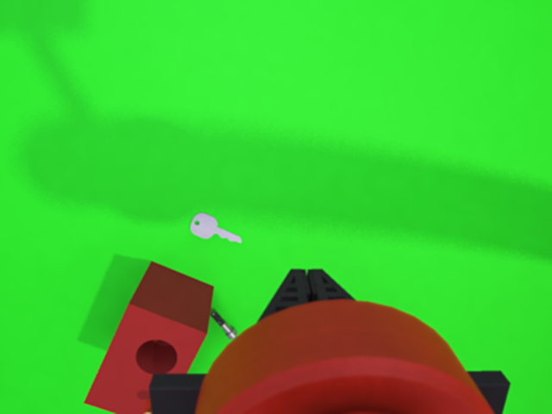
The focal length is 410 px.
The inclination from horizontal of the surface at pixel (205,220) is 1 deg.
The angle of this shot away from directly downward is 16 deg.
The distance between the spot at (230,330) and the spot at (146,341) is 2.8 inches.
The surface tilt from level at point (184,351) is 0 deg.
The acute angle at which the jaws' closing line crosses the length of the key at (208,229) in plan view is 26 deg.
